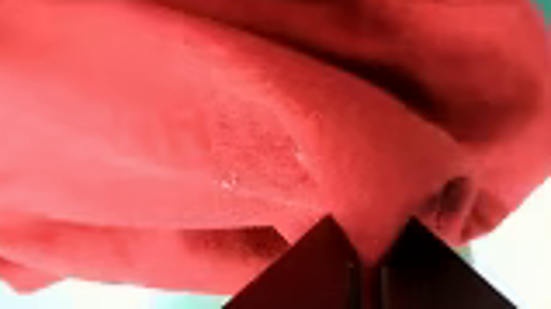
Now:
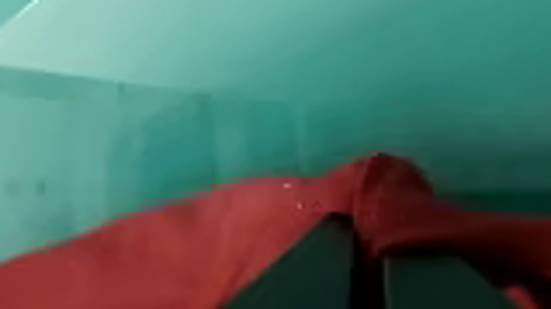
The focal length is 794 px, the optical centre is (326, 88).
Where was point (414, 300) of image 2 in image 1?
on the gripper
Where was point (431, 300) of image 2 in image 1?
on the gripper
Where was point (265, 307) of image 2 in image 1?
on the gripper
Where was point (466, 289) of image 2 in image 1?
on the gripper
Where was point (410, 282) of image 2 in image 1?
on the gripper
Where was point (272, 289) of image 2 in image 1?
on the gripper
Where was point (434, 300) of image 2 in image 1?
on the gripper
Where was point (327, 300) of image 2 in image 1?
on the gripper
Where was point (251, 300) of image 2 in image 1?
on the gripper
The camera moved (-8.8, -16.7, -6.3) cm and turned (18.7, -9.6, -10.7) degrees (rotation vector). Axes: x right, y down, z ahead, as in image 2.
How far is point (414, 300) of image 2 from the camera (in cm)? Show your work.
Same point in image 1: it moves with the camera, so can't triangulate
Estimated depth: about 11.4 cm
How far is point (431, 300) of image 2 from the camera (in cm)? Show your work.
Same point in image 1: it moves with the camera, so can't triangulate
Estimated depth: about 11.3 cm
